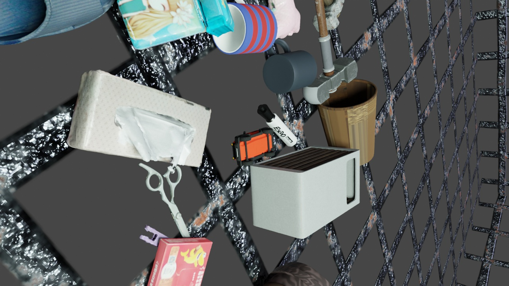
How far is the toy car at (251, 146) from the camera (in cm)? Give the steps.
Edge pixels: (233, 152), (273, 142)
True span across the line of sight ≈ 7.2 cm
Span in the image = sqrt((273 - 233)^2 + (152 - 142)^2) = 41 px
Focal length ≈ 360 px
Depth = focal length * true span / span in the image = 360 * 7.2 / 41 = 63.2 cm
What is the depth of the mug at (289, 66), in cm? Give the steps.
Edge pixels: (266, 60), (312, 83)
True span across the line of sight ≈ 9.6 cm
Span in the image = sqrt((312 - 266)^2 + (83 - 60)^2) = 51 px
Depth = focal length * true span / span in the image = 360 * 9.6 / 51 = 67.8 cm
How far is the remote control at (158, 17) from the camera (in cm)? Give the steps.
Edge pixels: (127, 28), (195, 12)
True span across the line of sight ≈ 9.2 cm
Span in the image = sqrt((195 - 127)^2 + (28 - 12)^2) = 70 px
Depth = focal length * true span / span in the image = 360 * 9.2 / 70 = 47.3 cm
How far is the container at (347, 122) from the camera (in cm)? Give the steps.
Edge pixels: (360, 79), (360, 165)
True span across the line of sight ≈ 19.7 cm
Span in the image = 165 - 79 = 86 px
Depth = focal length * true span / span in the image = 360 * 19.7 / 86 = 82.5 cm
